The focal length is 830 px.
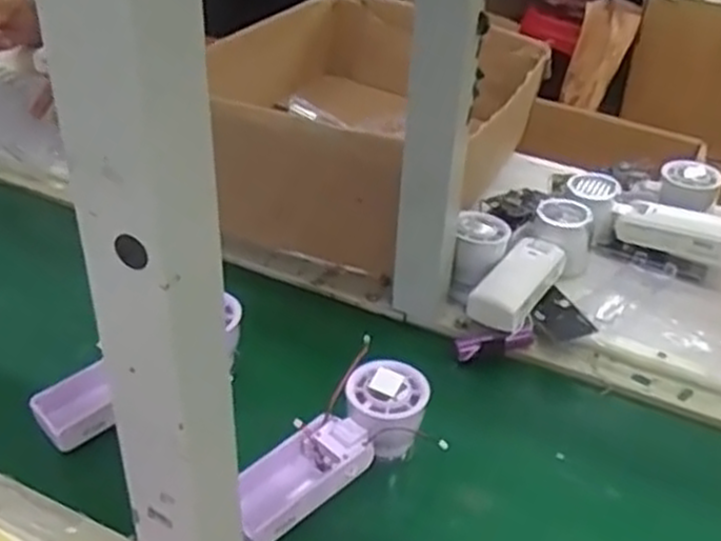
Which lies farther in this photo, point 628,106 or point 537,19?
point 537,19

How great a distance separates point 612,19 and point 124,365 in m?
1.812

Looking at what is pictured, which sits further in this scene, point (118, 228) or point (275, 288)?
point (275, 288)

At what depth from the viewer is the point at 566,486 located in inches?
23.40

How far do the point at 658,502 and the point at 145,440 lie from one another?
0.379 m

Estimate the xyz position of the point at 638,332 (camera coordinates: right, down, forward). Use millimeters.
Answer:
(236, 52, 709)

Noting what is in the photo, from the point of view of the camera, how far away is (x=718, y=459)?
2.044 feet

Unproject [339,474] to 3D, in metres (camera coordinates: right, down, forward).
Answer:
(-0.014, 0.137, 0.559)

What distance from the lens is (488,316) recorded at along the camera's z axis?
69.2cm

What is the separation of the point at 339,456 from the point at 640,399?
0.850 feet

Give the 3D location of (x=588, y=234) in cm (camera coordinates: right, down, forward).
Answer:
(21.1, -3.4, 77.1)

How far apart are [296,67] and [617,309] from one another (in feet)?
1.671

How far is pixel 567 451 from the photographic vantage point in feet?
2.051

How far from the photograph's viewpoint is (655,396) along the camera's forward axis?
0.670 metres

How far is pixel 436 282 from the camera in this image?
2.337ft

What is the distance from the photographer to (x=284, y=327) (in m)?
0.723

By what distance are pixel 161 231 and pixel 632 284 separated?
1.785 ft

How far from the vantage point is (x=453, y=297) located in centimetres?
73.4

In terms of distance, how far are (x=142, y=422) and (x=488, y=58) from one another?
0.669m

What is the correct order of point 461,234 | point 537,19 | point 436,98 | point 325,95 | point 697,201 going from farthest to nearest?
point 537,19 → point 325,95 → point 697,201 → point 461,234 → point 436,98

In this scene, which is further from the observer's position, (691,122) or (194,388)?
(691,122)

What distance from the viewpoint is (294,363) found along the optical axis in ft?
2.325

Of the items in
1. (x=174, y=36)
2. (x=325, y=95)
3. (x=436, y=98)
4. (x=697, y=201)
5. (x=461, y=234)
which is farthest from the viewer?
(x=325, y=95)
